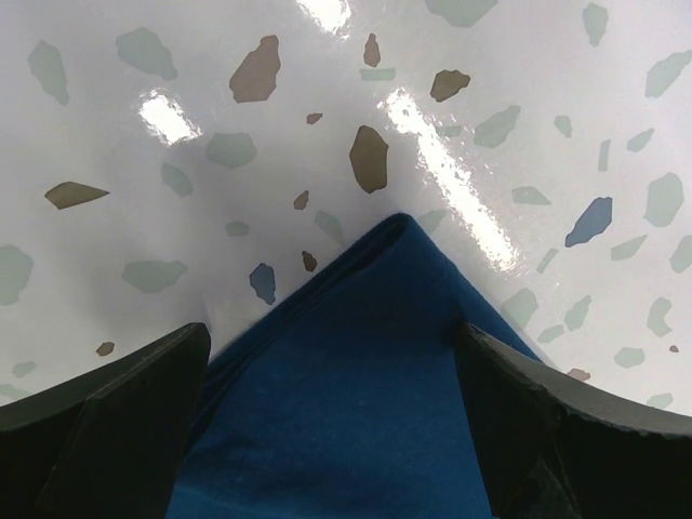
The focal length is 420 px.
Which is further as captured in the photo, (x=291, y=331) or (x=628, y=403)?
(x=291, y=331)

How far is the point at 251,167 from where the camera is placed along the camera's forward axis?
0.132 meters

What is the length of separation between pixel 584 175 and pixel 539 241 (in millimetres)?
27

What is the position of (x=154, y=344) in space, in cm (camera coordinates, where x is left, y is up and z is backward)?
(5.6, -2.3, -11.8)

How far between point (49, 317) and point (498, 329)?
0.534ft

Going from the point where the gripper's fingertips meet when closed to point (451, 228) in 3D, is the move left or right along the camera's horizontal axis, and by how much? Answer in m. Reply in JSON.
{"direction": "right", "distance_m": 0.042}

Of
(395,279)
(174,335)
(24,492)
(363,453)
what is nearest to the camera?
(24,492)

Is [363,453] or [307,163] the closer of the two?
[307,163]

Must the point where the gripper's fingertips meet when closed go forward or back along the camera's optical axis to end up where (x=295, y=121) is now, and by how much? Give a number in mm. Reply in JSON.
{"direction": "back", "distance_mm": 20}

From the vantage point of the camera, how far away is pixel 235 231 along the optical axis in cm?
14.0

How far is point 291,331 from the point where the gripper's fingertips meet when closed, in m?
0.015

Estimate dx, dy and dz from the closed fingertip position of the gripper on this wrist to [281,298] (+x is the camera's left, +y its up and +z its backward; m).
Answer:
(0.017, 0.012, -0.003)

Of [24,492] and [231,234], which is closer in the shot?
[24,492]

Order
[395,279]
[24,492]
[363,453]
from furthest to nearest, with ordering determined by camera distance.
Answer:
1. [363,453]
2. [395,279]
3. [24,492]

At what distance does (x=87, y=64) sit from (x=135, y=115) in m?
0.017

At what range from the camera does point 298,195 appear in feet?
0.450

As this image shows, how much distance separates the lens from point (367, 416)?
171mm

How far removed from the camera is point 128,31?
115 mm

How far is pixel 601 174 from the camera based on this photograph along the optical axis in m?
0.145

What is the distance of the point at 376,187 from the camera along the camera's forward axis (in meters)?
0.139

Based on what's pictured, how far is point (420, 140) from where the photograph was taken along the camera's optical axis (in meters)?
0.134

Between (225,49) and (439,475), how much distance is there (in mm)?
188

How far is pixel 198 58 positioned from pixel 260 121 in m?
0.024

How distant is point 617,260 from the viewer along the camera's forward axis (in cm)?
15.8

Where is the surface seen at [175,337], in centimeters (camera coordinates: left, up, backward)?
(5.3, -2.2, -12.6)

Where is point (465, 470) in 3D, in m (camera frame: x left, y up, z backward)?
(-0.051, -0.095, -0.191)

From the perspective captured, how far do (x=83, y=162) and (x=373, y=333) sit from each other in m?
0.110
